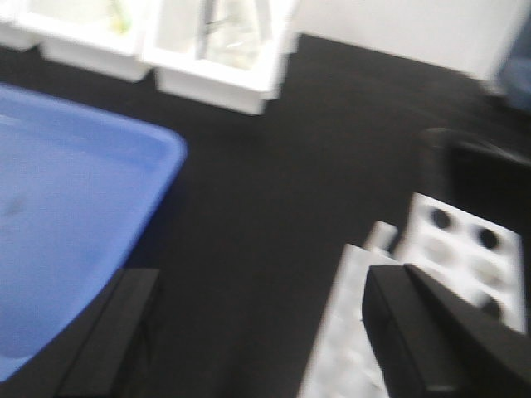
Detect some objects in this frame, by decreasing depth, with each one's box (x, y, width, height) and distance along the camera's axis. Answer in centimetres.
white block with holes: [0, 0, 36, 51], 53.3 cm
white plastic bin: [141, 0, 156, 114], 52.1 cm
white block with holes: [17, 0, 133, 81], 48.1 cm
blue plastic tray: [0, 85, 187, 296], 40.1 cm
white block with holes: [394, 194, 132, 139], 28.4 cm
white block with holes: [298, 245, 99, 153], 28.1 cm

